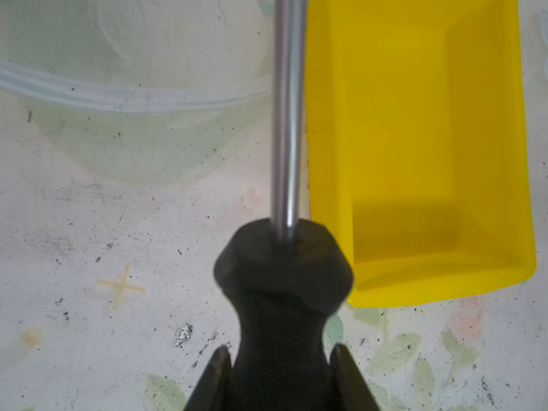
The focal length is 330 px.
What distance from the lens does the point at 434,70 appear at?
1.078 feet

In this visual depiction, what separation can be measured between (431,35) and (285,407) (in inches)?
14.31

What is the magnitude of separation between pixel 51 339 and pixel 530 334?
46.6 centimetres

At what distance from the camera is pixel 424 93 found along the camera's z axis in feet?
1.068

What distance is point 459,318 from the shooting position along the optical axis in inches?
13.60

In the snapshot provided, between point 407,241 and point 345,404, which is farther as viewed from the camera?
point 407,241

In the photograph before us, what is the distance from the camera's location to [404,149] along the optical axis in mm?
322

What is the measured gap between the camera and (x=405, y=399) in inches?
12.93

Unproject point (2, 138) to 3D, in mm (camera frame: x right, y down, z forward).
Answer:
(-190, -45, 233)

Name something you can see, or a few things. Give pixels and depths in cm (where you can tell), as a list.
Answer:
- screwdriver [283, 272]
- yellow bin [484, 100]: 29.8 cm

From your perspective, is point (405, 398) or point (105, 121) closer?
point (105, 121)

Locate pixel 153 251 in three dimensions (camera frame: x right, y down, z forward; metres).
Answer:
(-0.093, 0.032, 0.261)

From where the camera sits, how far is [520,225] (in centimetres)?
27.8

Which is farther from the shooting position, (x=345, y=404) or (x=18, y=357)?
(x=18, y=357)

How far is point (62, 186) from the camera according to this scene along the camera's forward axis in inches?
9.59

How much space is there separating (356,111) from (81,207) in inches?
9.63

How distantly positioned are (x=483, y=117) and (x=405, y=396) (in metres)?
0.262

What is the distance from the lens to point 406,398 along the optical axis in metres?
0.329
